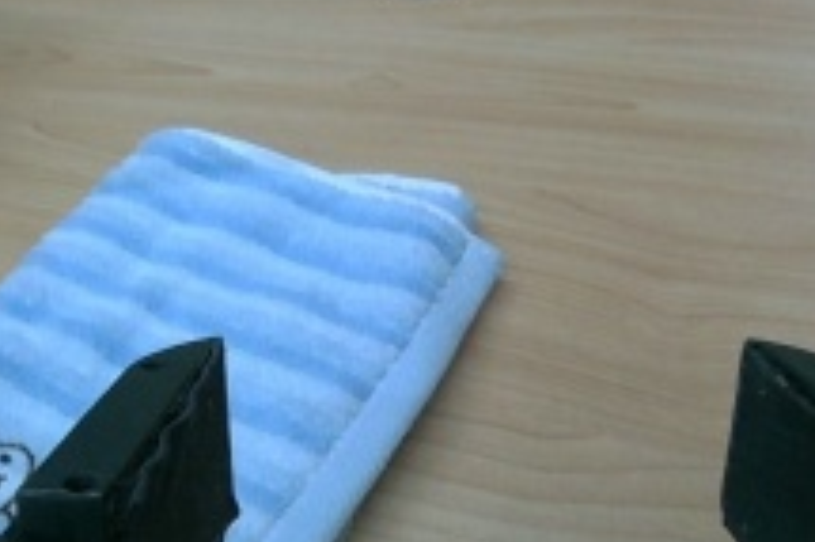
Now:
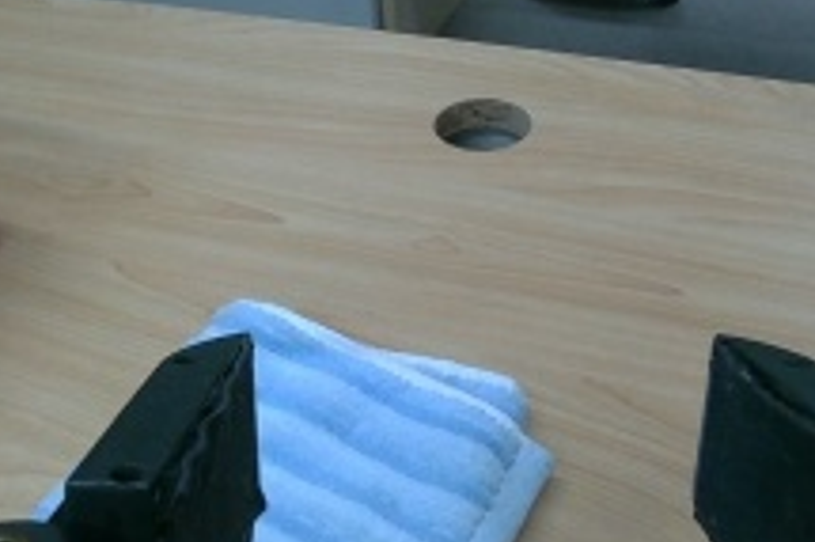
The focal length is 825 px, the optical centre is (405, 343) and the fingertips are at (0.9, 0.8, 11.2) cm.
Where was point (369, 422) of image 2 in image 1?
[304, 232]
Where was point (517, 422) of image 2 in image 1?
[463, 222]
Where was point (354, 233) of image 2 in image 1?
[288, 77]
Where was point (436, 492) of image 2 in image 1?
[376, 288]
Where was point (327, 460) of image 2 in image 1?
[259, 271]
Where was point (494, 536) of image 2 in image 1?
[441, 327]
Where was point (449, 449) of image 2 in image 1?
[389, 247]
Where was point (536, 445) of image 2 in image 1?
[485, 243]
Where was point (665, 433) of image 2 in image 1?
[621, 232]
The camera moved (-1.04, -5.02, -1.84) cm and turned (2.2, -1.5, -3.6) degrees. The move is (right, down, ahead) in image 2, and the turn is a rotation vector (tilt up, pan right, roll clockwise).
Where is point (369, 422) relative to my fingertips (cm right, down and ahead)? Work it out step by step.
Same point in image 1: (304, 232)
Lens distortion: small
With the camera's turn undone = (304, 232) rotated by (-2.2, 1.5, 3.6) degrees = (332, 259)
Shift in y = 259 - 422 = -163 px
Pixels from centre = 259 - 343 = -84 px
Depth = (focal length · move down - pixels from centre · move ahead) / shift = (825 · (-5.02) - (-84) · (-1.84)) / (-163) = (-4141.5 - 154.56) / (-163) = -4296.06 / (-163) = 26.4 cm
Right of the camera = (x - centre x) · depth / focal length = (369 - 405) · 26.4 / 825 = -1.2 cm
Down from the camera = (y - centre y) · depth / focal length = (422 - 343) · 26.4 / 825 = 2.5 cm
Offset = (right, down, depth) - fingertips = (-1.2, 2.5, 26.4) - (0.9, 0.8, 11.2) = (-2.1, 1.7, 15.2) cm
Is that point where the fingertips would close? no
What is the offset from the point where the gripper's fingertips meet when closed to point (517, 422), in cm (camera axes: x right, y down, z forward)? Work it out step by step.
Same point in image 1: (463, 222)
Lens distortion: small
With the camera's turn undone = (463, 222) rotated by (-2.2, 1.5, 3.6) degrees = (491, 258)
Shift in y = 258 - 422 = -164 px
Pixels from centre = 258 - 343 = -85 px
Depth = (focal length · move down - pixels from centre · move ahead) / shift = (825 · (-5.02) - (-85) · (-1.84)) / (-164) = (-4141.5 - 156.4) / (-164) = -4297.9 / (-164) = 26.2 cm
Right of the camera = (x - centre x) · depth / focal length = (517 - 405) · 26.2 / 825 = 3.6 cm
Down from the camera = (y - centre y) · depth / focal length = (422 - 343) · 26.2 / 825 = 2.5 cm
Offset = (right, down, depth) - fingertips = (3.6, 2.5, 26.2) - (0.9, 0.8, 11.2) = (2.7, 1.7, 15.0) cm
Is that point where the fingertips would close? no
